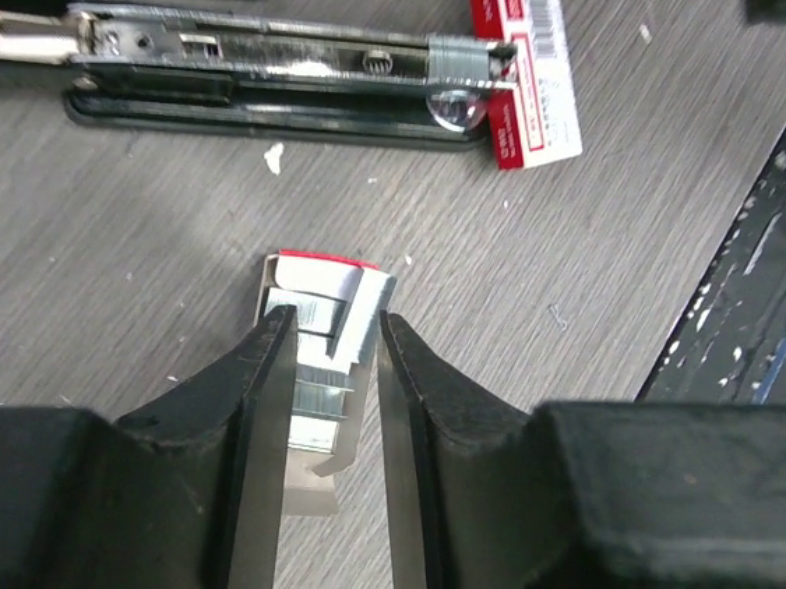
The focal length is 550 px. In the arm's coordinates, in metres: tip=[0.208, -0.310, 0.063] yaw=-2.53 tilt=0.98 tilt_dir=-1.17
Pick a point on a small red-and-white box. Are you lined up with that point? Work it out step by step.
Small red-and-white box: pixel (535, 129)
Spot straight below the gripper: (299, 312)
Offset right in the picture ≈ 0.084 m
Offset up in the picture ≈ 0.068 m
Picture right, in the arm's axes = (cos(yaw), sin(yaw)) = (cos(-2.53), sin(-2.53)) = (-0.819, -0.574)
Picture up, in the arm's axes = (-sin(yaw), cos(yaw)) = (0.574, -0.819)
Move = offset right * picture right + offset up * picture up = 0.084 * (-0.819, -0.574) + 0.068 * (0.574, -0.819) = (-0.030, -0.104) m
Target = tip + move = (0.208, -0.310) + (-0.030, -0.104) = (0.178, -0.414) m
Length of the move = sqrt((-0.030)^2 + (-0.104)^2) = 0.108 m
Lined up (within 0.02 m)? 0.108 >= 0.02, so no
